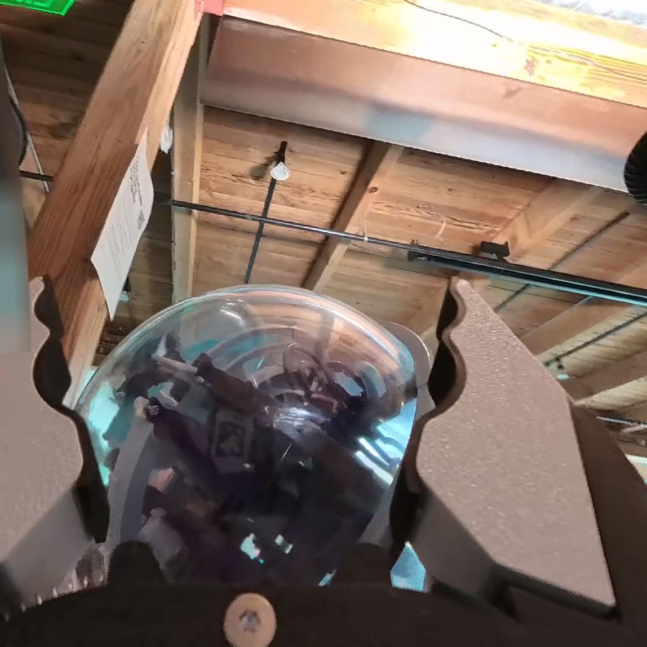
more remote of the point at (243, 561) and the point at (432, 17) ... The point at (432, 17)
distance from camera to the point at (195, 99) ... 2.423 meters
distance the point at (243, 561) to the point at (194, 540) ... 0.015 meters
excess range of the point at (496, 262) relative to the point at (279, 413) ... 3.340 meters
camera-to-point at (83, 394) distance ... 0.155 meters
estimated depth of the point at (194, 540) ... 0.130 meters
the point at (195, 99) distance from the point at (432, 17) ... 1.295 meters
